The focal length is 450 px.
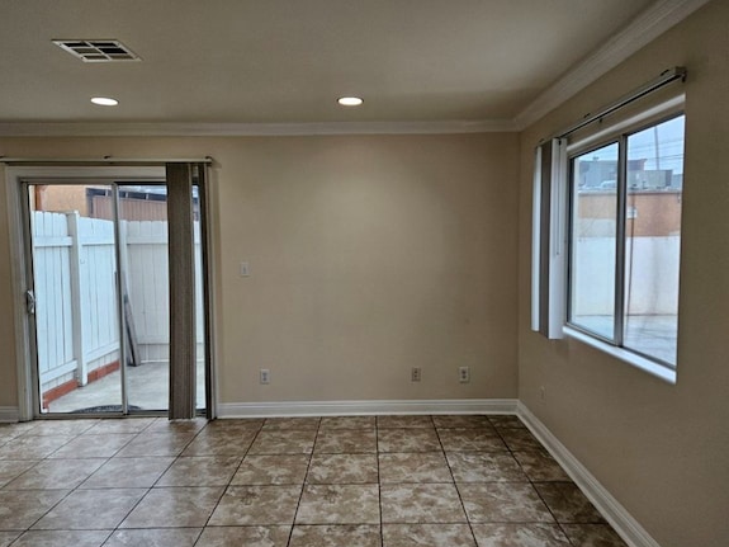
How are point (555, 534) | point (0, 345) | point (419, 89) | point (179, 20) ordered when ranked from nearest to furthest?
point (179, 20) → point (555, 534) → point (419, 89) → point (0, 345)

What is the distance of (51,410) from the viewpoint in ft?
13.1

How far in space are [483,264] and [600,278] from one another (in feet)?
4.03

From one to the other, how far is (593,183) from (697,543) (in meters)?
1.88

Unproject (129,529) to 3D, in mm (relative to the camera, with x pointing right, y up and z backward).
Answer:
(-1239, -1352, -2363)

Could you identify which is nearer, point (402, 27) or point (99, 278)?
point (402, 27)

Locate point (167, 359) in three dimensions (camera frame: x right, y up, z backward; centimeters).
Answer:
(-172, -75, -391)

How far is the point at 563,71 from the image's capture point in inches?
102

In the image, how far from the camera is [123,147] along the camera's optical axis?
12.2 feet

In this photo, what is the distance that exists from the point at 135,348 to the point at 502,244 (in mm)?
3316

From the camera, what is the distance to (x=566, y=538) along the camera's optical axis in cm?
223

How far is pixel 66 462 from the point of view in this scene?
3130 millimetres

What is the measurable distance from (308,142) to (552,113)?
1878mm

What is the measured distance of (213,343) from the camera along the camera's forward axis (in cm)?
382

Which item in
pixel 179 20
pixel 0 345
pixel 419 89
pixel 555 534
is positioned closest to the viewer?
pixel 179 20

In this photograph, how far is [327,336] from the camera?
3864 millimetres

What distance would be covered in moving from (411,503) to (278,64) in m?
2.53

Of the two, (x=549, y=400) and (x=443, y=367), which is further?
(x=443, y=367)

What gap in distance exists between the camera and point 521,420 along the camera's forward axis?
3.71m

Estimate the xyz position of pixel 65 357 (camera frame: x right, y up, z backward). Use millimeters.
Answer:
(-2678, -749, -4007)

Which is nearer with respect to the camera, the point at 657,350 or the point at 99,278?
the point at 657,350

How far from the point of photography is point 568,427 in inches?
114

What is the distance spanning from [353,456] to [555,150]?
2482mm
